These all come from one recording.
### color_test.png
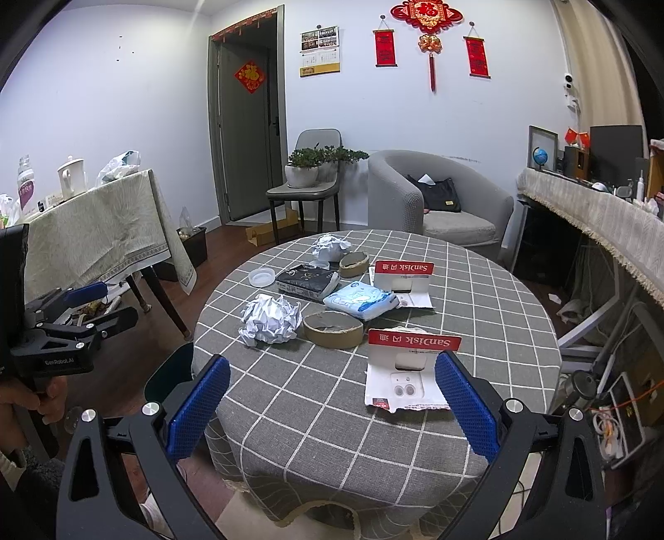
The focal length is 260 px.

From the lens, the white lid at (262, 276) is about 15.0 in away.
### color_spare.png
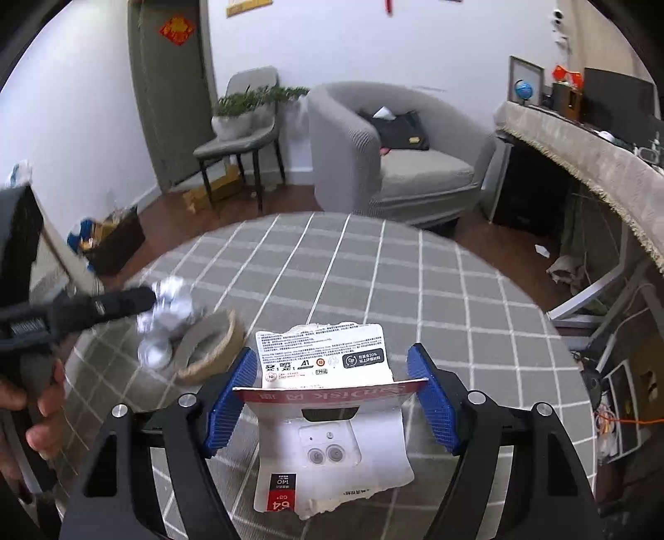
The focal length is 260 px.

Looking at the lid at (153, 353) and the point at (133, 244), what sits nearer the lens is the lid at (153, 353).
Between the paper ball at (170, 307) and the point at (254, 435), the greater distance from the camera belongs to the paper ball at (170, 307).
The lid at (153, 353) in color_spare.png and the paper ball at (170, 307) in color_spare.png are 2.2 in apart.
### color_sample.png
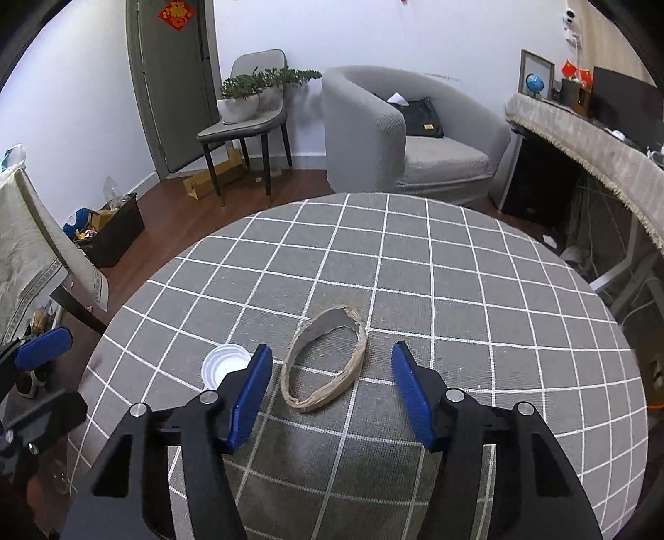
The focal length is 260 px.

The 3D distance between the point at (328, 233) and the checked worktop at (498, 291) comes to 5.8 in.
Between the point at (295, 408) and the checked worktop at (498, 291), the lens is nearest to the point at (295, 408).
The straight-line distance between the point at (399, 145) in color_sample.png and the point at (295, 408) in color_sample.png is 28.6 in.
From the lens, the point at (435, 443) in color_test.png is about 6.0 in away.
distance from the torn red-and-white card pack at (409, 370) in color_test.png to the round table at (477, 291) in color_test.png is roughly 7.7 in
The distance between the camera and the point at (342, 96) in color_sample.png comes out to 27.0 in.
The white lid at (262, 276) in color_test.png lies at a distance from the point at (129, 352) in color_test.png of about 41.0 in.
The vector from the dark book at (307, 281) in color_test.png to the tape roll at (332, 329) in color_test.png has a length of 3.8 in.
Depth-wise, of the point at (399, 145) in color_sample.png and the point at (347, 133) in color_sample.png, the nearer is the point at (399, 145) in color_sample.png.
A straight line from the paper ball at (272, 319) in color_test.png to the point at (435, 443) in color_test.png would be 7.3 in long.
